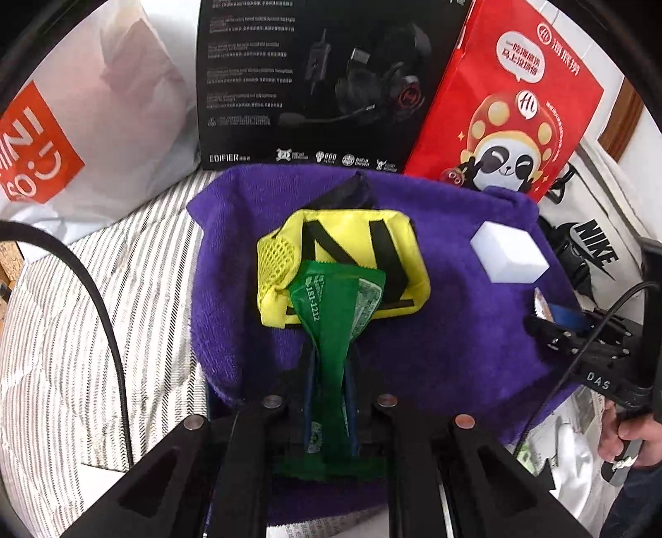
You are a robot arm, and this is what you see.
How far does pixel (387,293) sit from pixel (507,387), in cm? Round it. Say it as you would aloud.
twelve centimetres

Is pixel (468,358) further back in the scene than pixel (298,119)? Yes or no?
no

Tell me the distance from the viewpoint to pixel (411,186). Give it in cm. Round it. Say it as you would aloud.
twenty centimetres

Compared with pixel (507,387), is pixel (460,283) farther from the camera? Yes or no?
yes

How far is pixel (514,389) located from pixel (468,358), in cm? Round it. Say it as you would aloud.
five centimetres

